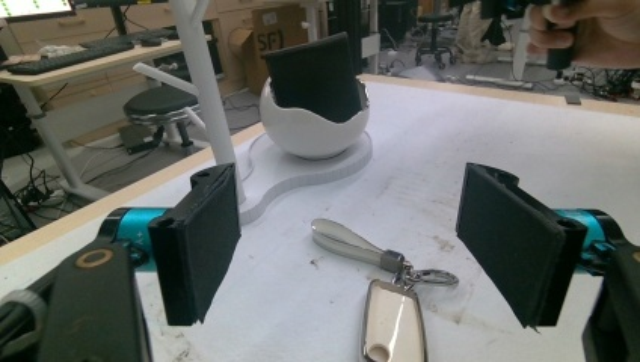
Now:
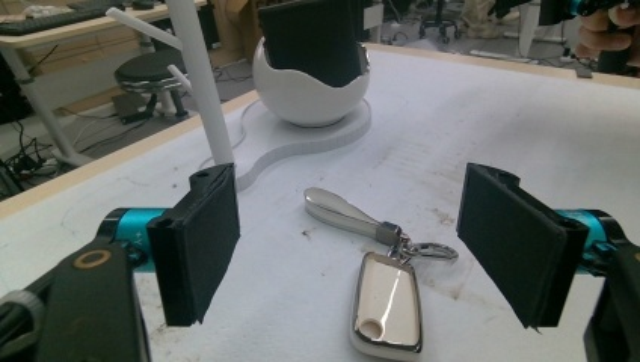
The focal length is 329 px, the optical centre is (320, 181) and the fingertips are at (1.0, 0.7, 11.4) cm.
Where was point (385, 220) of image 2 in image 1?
[389, 249]
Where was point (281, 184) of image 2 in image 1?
[289, 215]
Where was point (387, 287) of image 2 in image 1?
[392, 312]
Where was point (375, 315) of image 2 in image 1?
[382, 341]
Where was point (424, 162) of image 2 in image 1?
[424, 190]
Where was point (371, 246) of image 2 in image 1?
[376, 274]
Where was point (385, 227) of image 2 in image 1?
[389, 255]
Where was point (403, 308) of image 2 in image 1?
[409, 333]
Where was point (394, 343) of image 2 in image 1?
out of view
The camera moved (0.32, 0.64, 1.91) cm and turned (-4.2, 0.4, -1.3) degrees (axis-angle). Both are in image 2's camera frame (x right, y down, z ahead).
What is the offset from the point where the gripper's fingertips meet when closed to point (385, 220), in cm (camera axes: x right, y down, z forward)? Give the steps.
Match in image 1: (389, 249)
Lens distortion: small
Without the rotation = (389, 249) rotated by (4.2, -0.4, 1.3) degrees = (384, 226)
Parallax in y = 226 − 220 = 6 px, too small to triangulate
Depth by eye ≈ 27.5 cm
Right of the camera = (x − centre x) × depth ÷ focal length = (385 − 320) × 27.5 ÷ 329 = 5.4 cm
Down from the camera = (y − centre y) × depth ÷ focal length = (220 − 181) × 27.5 ÷ 329 = 3.3 cm
Offset = (right, down, depth) − fingertips = (5.4, 3.3, 27.5) − (1.0, 0.7, 11.4) = (4.4, 2.6, 16.1) cm
Between the fingers? no
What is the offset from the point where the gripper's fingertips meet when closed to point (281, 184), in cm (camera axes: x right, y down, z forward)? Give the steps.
Match in image 1: (289, 215)
Lens distortion: small
Without the rotation = (289, 215) rotated by (4.2, -0.4, 1.3) degrees = (286, 190)
Parallax in y = 190 − 184 = 6 px, too small to triangulate
Depth by eye ≈ 32.3 cm
Right of the camera = (x − centre x) × depth ÷ focal length = (281 − 320) × 32.3 ÷ 329 = -3.8 cm
Down from the camera = (y − centre y) × depth ÷ focal length = (184 − 181) × 32.3 ÷ 329 = 0.3 cm
Offset = (right, down, depth) − fingertips = (-3.8, 0.3, 32.3) − (1.0, 0.7, 11.4) = (-4.8, -0.4, 20.9) cm
Between the fingers? no
